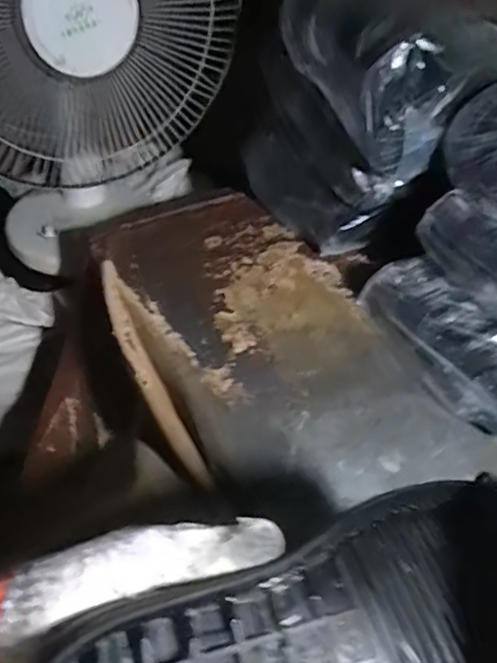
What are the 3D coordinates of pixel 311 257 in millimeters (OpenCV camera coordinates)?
(78, -93, 740)

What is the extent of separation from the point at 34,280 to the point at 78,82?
1.038 ft

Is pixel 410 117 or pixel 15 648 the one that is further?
pixel 410 117

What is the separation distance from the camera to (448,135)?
57.1 centimetres

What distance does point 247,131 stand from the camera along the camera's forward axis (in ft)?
3.290

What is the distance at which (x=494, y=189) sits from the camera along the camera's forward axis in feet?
1.802

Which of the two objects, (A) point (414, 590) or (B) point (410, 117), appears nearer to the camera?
(A) point (414, 590)

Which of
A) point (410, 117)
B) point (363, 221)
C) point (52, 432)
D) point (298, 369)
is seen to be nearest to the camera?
point (410, 117)

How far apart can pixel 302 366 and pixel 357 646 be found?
1.216ft

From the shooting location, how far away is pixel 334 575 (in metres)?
0.280

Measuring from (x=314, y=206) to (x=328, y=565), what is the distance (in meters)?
0.523

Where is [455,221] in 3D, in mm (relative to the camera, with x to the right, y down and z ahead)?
(204, -109, 588)

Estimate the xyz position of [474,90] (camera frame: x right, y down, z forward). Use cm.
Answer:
(21.6, -23.2, 57.4)

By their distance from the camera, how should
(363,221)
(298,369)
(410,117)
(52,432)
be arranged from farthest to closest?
(52,432) → (363,221) → (298,369) → (410,117)

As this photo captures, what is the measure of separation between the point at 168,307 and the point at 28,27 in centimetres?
32.4

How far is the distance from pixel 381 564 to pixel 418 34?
48.9cm

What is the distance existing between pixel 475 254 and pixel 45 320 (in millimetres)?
573

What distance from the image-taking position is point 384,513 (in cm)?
31.0

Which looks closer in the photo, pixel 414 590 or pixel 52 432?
pixel 414 590

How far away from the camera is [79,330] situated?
836mm

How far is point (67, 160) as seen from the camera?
27.50 inches

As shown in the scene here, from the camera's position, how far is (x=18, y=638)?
0.777 ft

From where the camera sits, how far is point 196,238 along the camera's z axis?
73.9 cm
